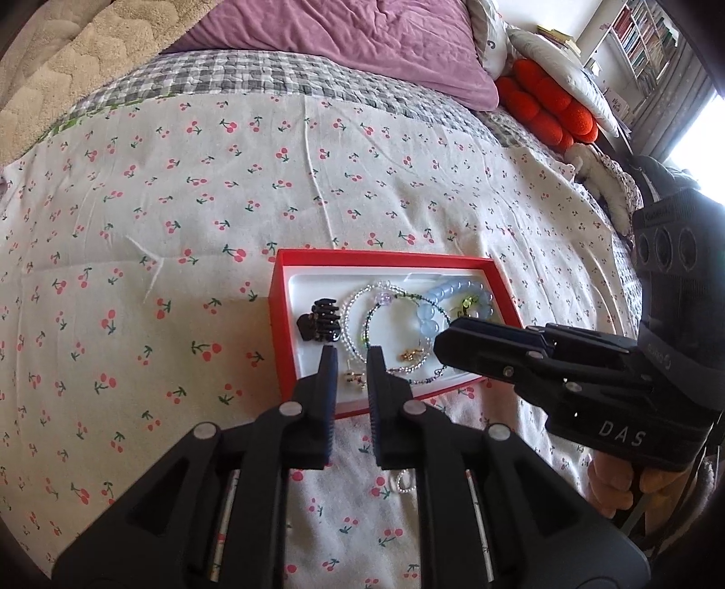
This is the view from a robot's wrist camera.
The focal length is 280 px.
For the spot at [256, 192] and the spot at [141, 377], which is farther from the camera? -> spot at [256, 192]
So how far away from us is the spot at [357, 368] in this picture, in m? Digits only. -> 0.154
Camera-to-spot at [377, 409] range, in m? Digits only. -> 0.081
